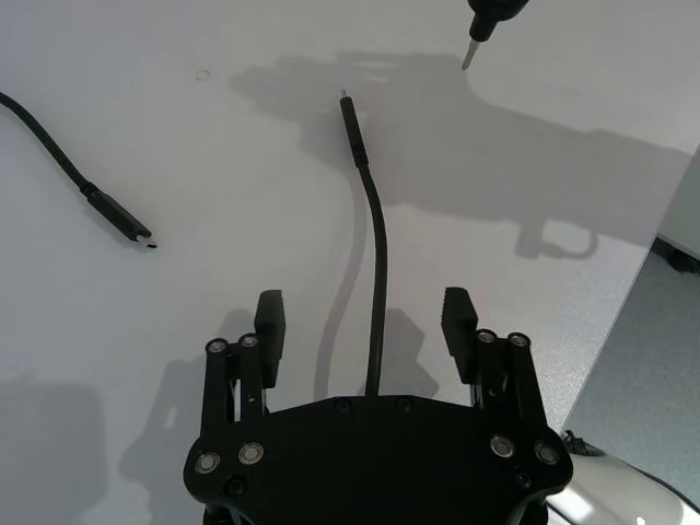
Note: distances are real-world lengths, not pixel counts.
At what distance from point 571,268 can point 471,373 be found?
86 millimetres

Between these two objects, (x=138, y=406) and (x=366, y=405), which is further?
(x=138, y=406)

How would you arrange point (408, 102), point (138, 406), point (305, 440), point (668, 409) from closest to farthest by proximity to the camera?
point (305, 440) < point (138, 406) < point (408, 102) < point (668, 409)

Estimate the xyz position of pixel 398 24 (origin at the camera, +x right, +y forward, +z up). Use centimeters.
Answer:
(2.7, 25.4, 14.1)

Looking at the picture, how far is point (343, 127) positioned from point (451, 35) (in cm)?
9.4

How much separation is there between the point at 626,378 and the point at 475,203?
3.353 feet

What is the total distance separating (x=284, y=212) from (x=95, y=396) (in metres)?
0.11

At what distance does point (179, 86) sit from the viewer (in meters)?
0.23

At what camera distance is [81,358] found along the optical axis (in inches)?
6.84

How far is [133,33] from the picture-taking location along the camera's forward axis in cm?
24.3

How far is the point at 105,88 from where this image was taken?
8.96 inches

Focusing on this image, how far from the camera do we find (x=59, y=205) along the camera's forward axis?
20.0 centimetres

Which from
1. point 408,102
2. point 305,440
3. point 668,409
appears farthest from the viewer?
point 668,409

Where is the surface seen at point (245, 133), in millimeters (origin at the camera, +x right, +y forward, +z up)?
(-55, 220, 65)

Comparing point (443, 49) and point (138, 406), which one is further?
point (443, 49)

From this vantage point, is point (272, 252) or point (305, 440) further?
point (272, 252)

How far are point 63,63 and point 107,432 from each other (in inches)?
7.76

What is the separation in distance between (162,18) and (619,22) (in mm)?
276

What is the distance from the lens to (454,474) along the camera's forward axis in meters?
0.10

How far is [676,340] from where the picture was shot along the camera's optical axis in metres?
1.03

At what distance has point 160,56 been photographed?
0.24 m

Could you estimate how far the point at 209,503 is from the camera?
0.310 ft

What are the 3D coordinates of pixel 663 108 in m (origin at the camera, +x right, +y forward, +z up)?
(0.173, 0.238, 0.085)
